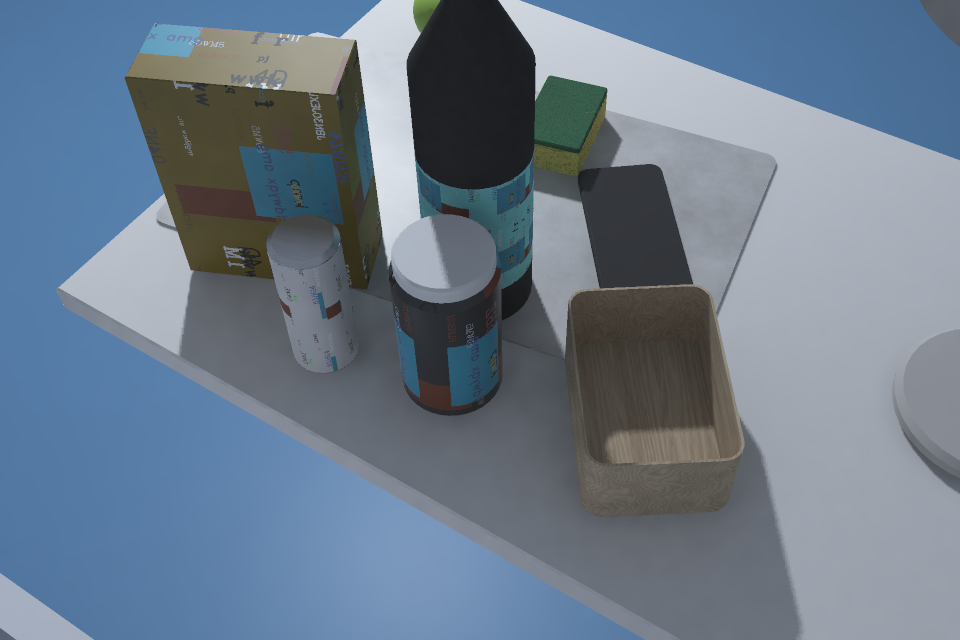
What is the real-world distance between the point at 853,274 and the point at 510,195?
325 mm

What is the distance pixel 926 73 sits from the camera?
252.1 cm

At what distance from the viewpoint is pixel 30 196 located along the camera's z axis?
2.347m

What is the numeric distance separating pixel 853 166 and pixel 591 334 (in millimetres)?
325

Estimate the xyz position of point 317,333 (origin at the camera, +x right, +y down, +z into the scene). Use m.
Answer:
(-0.123, 0.010, 0.849)

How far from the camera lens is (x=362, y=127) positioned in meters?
0.866

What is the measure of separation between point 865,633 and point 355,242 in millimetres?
472

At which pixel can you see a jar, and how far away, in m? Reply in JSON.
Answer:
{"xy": [447, 313], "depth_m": 0.761}

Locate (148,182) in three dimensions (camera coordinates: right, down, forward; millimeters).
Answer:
(-698, -290, 2364)

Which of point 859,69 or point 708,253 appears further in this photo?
point 859,69

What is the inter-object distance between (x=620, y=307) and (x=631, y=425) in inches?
3.57

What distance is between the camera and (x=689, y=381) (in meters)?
0.874

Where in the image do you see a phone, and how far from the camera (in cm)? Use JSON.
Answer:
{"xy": [632, 227], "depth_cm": 97.0}

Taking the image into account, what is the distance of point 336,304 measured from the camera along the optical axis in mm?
834

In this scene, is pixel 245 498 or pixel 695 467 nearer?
pixel 695 467

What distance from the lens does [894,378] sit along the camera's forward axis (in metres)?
0.867

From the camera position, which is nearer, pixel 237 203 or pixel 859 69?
pixel 237 203

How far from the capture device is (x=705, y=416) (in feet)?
2.799

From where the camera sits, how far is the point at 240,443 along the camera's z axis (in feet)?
6.411
